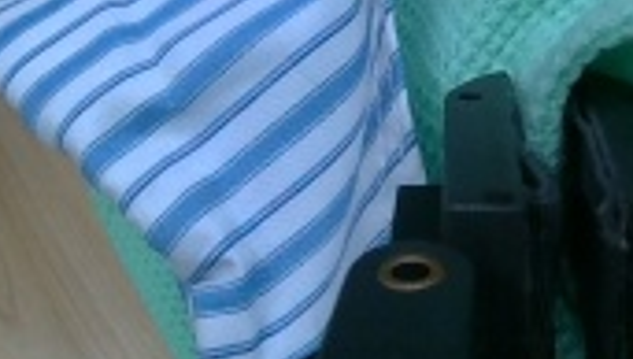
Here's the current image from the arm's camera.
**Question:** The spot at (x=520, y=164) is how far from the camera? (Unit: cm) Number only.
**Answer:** 8.2

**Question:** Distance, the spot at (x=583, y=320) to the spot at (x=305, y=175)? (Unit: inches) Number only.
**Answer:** 1.9

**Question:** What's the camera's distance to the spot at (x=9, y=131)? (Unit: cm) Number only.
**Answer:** 30.1

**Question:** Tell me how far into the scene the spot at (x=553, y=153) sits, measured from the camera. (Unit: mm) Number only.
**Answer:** 91

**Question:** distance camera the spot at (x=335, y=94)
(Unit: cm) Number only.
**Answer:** 12.4

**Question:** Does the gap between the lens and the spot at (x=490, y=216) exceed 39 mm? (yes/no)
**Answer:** Yes

